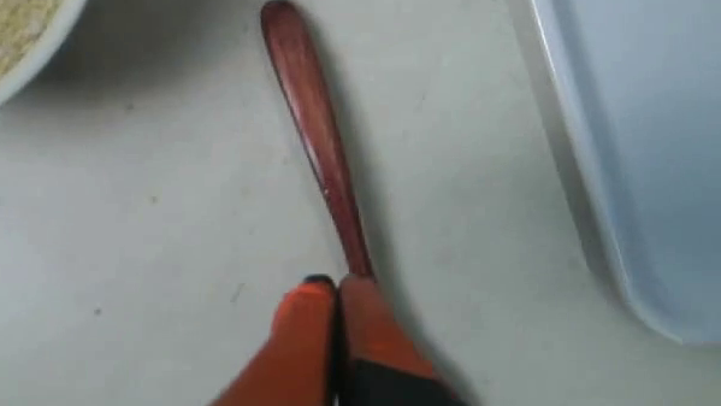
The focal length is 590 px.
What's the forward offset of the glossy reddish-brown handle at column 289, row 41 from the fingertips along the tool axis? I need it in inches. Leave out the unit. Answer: 3.5
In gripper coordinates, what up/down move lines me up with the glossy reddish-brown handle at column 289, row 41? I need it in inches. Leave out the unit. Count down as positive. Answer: -1.6
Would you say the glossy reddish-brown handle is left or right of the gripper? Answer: left
